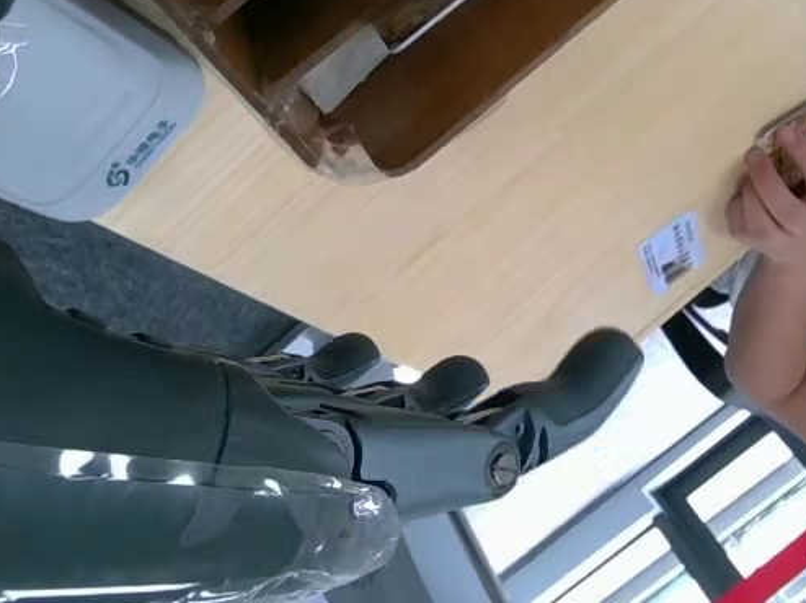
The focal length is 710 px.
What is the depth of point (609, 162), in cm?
46.2
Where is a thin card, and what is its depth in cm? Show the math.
Location: (673, 253)
Edge pixels: (647, 272), (699, 233)
Apparent size = √((699 − 647)² + (272 − 233)²) = 65 px
Physical size ≈ 5.4 cm
Depth = focal length × physical size / apparent size = 710 × 5.4 / 65 = 59.0 cm
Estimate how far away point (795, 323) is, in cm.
65.9
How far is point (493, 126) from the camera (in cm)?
39.4
